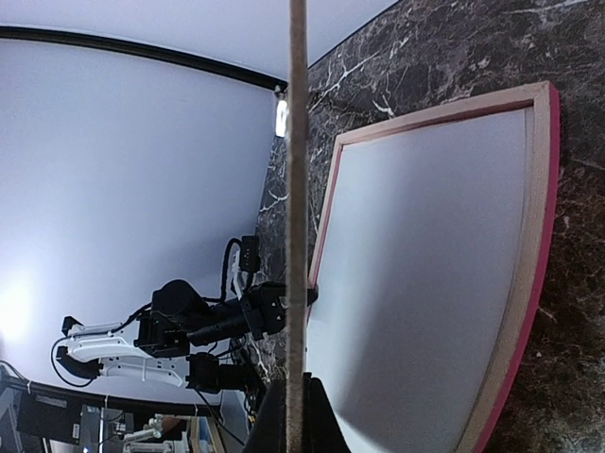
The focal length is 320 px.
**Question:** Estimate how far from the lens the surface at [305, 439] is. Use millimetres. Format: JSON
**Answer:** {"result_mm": 61}

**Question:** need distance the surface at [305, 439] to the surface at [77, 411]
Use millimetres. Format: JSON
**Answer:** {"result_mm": 1214}

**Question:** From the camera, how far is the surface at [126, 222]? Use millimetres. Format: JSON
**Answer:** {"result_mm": 778}

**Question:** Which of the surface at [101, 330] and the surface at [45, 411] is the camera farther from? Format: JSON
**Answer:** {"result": "surface at [45, 411]"}

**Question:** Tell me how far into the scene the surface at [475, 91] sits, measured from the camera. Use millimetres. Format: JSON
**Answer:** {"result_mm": 263}

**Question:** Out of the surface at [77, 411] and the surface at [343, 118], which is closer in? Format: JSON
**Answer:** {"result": "surface at [343, 118]"}

